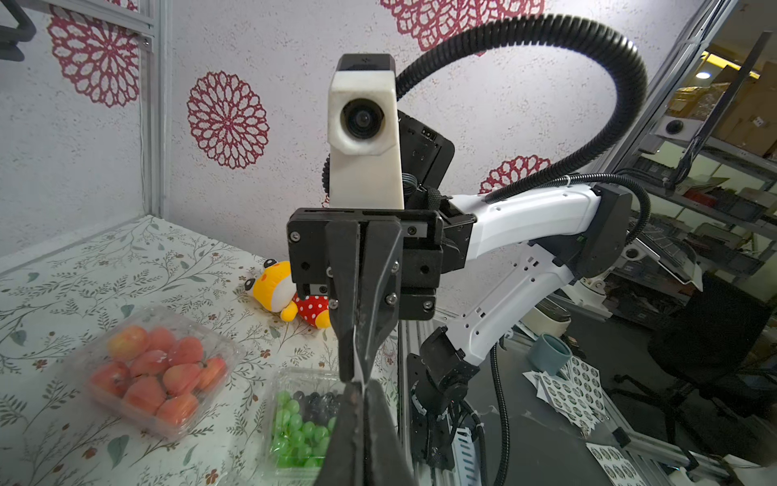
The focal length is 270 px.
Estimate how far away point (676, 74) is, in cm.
48.8
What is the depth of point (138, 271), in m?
0.553
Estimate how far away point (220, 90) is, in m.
0.630
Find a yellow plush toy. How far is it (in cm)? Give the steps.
Pixel: (273, 289)
Edges: (263, 272), (322, 328)
Size in pixels = √((322 - 263)² + (328 - 272)²) = 81 px
Real size ≈ 16.1 cm
Distance = focal length × real size / size in pixels = 270 × 16.1 / 81 = 53.7 cm
